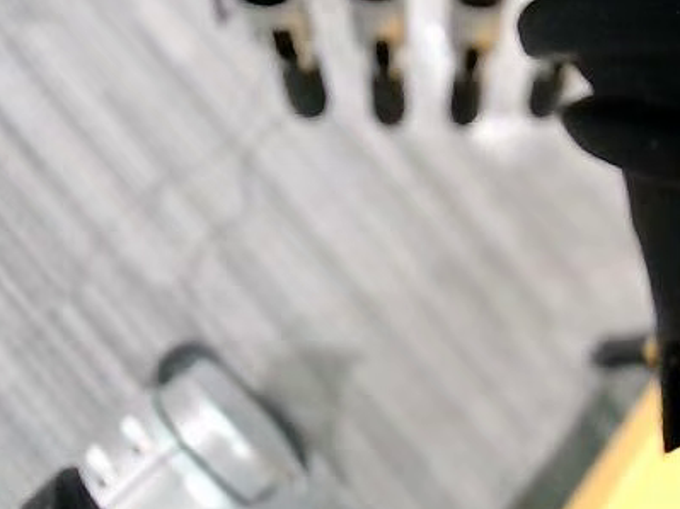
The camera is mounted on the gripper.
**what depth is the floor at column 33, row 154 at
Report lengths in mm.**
approx. 562 mm

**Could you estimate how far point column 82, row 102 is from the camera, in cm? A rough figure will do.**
approx. 58 cm

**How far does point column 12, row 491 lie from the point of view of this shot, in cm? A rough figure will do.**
approx. 51 cm

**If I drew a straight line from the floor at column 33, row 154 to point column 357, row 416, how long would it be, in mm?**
approx. 435 mm

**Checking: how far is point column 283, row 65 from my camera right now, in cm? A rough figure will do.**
approx. 15 cm

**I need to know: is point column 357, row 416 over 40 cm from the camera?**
yes

